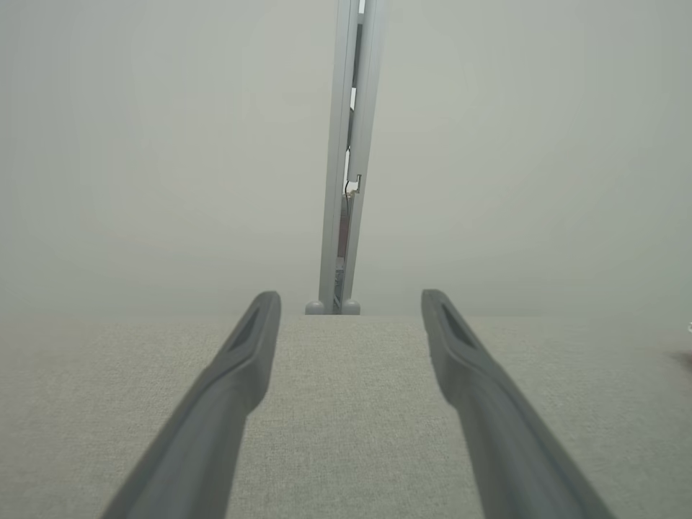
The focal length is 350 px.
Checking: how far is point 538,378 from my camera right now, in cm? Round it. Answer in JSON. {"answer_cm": 35}
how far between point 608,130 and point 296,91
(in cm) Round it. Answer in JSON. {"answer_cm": 59}
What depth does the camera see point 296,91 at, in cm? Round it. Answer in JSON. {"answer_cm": 59}
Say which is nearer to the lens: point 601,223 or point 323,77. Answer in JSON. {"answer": "point 323,77"}
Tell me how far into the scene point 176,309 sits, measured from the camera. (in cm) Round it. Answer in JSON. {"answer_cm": 70}
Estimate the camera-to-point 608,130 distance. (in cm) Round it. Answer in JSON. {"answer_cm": 66}
